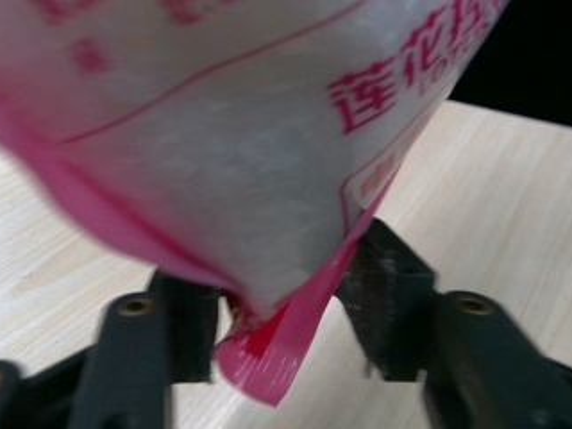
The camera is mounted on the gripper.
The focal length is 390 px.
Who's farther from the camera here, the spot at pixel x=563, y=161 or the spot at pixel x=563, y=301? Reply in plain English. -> The spot at pixel x=563, y=161 is further away.
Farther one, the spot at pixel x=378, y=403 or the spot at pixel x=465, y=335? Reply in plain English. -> The spot at pixel x=378, y=403 lies farther out.
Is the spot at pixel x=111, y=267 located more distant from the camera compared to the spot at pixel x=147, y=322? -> Yes.
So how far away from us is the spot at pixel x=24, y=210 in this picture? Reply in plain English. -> Close to 7.6 inches.
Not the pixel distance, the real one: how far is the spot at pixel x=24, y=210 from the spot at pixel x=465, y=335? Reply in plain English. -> That's roughly 8.4 inches.
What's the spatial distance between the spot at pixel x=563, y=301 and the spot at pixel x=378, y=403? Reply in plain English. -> About 3.4 inches.
